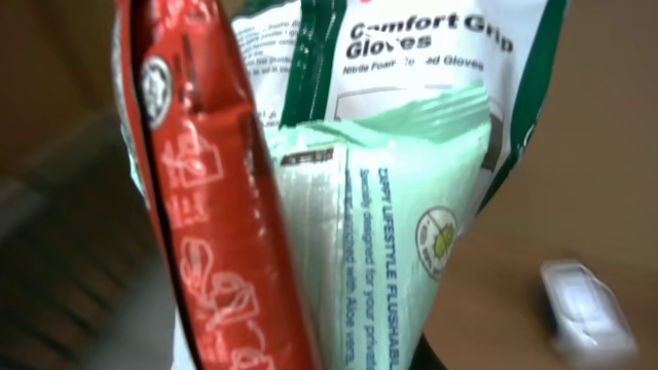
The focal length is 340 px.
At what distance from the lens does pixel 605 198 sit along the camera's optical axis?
54.9 centimetres

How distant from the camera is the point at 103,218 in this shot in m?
0.46

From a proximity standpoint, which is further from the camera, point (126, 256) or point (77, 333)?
point (126, 256)

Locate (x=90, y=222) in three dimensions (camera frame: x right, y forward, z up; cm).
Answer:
(-32.3, 44.6, -5.0)

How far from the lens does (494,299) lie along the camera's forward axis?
619 mm

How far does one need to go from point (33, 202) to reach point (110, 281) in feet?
0.59

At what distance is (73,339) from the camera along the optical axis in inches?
18.03

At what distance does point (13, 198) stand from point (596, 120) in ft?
2.45

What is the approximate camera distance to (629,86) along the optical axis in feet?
1.43

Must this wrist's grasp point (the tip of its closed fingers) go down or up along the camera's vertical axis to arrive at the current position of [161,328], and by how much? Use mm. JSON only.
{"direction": "down", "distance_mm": 186}

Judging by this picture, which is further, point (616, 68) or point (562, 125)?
point (562, 125)

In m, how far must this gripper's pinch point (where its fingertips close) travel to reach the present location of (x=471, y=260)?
0.66

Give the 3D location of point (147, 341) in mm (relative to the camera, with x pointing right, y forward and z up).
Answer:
(-273, 494, -233)

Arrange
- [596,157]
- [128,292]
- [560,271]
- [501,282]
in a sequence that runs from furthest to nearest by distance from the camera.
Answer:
1. [501,282]
2. [560,271]
3. [128,292]
4. [596,157]

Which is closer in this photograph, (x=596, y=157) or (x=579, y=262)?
(x=596, y=157)

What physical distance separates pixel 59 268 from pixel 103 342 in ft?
0.49

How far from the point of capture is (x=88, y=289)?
1.531 ft

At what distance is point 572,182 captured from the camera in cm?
54.6

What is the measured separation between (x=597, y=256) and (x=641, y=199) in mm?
158

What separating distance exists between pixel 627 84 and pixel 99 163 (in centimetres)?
70.5

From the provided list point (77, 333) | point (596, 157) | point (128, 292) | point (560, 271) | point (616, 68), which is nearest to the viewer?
point (616, 68)

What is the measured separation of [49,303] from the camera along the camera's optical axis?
0.41m

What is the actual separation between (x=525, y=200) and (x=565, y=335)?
0.742 feet

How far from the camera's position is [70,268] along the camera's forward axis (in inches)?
16.99

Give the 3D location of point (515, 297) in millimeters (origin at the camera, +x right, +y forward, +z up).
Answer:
(349, 624, -211)

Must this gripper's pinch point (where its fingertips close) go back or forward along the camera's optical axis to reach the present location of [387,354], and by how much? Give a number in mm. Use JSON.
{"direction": "back", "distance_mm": 35}

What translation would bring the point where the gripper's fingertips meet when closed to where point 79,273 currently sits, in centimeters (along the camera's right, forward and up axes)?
(-33.8, 35.1, -8.6)
